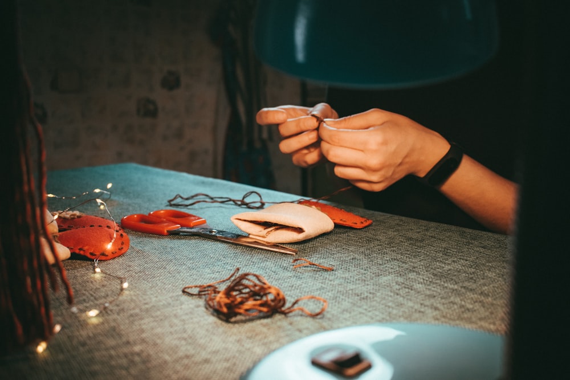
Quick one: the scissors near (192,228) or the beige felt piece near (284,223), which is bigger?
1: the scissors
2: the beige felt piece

1

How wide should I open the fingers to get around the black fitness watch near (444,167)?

23 millimetres

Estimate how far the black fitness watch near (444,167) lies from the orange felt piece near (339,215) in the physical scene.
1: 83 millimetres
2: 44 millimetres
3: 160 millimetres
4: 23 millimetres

3

